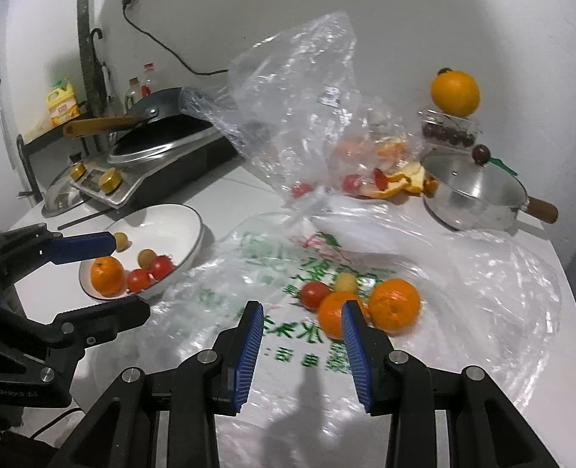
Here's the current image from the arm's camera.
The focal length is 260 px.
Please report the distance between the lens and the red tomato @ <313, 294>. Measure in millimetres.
216 millimetres

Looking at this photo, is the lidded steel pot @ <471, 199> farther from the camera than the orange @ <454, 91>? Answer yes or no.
No

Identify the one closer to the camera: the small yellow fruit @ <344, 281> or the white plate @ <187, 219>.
The small yellow fruit

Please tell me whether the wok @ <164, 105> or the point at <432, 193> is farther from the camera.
The wok @ <164, 105>

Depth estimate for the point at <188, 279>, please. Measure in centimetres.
25.1 centimetres

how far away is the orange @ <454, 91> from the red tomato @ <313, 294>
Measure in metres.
0.412 metres

